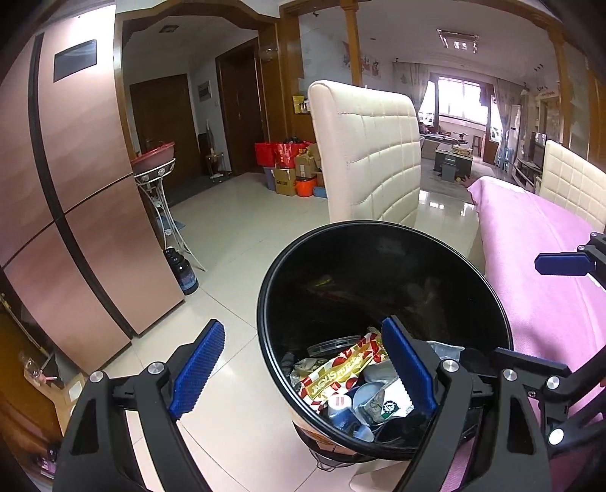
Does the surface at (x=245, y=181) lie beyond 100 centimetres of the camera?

Yes

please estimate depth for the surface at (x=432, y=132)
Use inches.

174.9 inches

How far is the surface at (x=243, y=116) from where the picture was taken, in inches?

119.1 inches

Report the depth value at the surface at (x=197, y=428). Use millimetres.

673 millimetres

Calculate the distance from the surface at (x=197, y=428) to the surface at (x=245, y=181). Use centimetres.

309.8 centimetres

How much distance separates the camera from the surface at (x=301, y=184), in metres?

2.351 metres

